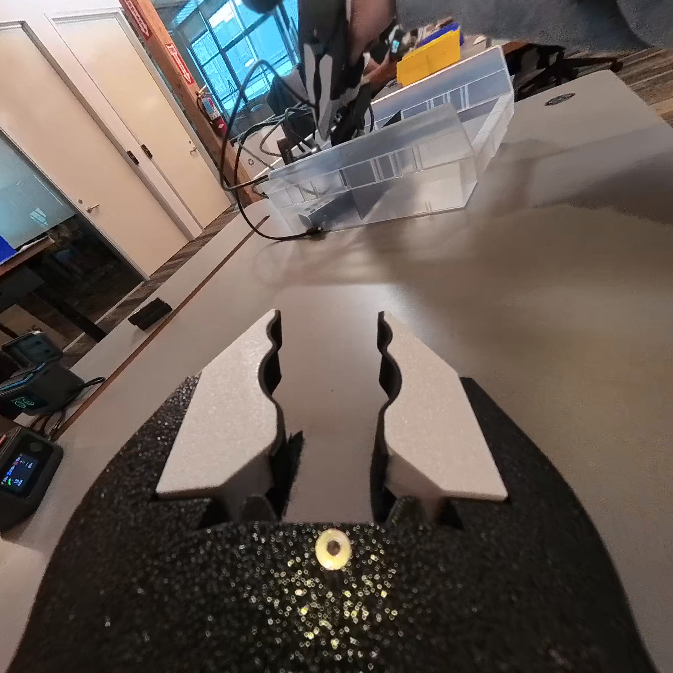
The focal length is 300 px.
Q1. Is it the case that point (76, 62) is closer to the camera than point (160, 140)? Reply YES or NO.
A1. YES

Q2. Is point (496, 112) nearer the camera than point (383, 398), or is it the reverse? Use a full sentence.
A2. Comparing how far point (496, 112) and point (383, 398) are from the camera, the nearer is point (383, 398).

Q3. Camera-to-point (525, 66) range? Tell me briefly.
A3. The camera depth at point (525, 66) is 2.66 m.

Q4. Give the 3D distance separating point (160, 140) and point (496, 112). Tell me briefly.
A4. As the crow flies, point (160, 140) to point (496, 112) is 5.07 m.

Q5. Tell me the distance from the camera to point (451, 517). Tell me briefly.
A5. Measured from the camera, point (451, 517) is 0.06 m away.

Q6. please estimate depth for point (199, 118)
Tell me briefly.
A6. Point (199, 118) appears at a camera distance of 3.06 m.

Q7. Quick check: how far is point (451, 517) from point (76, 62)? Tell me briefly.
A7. Point (451, 517) and point (76, 62) are 5.21 m apart.

